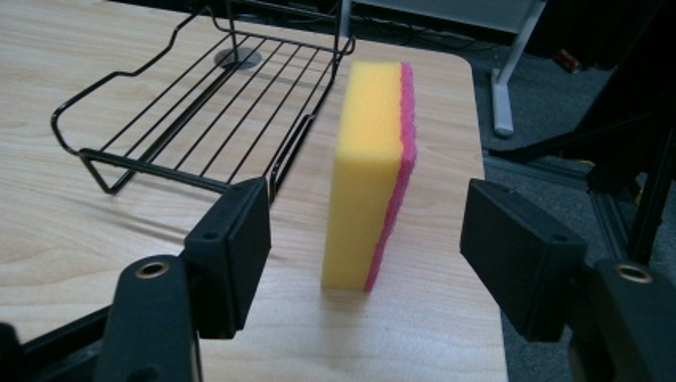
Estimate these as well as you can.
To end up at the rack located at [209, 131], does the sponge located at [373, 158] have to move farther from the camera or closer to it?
farther
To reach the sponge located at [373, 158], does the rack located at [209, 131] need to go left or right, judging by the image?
right
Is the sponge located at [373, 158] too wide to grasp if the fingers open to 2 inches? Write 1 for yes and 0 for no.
0
